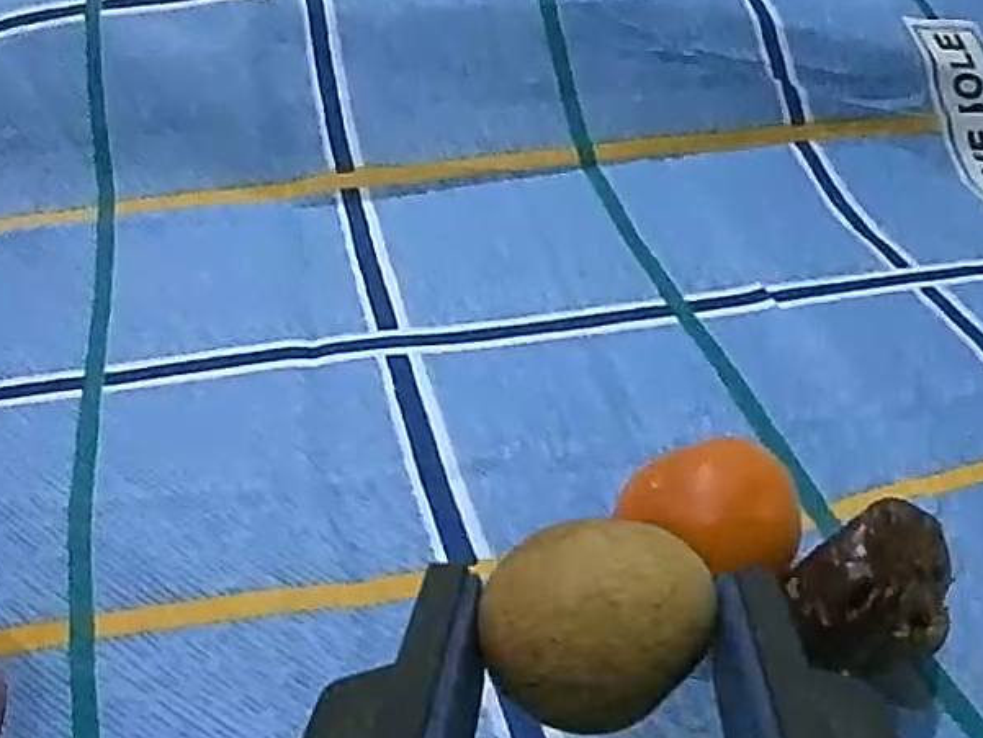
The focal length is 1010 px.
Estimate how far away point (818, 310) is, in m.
0.28
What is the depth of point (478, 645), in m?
0.11
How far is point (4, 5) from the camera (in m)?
0.30
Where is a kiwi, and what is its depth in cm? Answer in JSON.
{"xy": [601, 609], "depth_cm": 10.9}
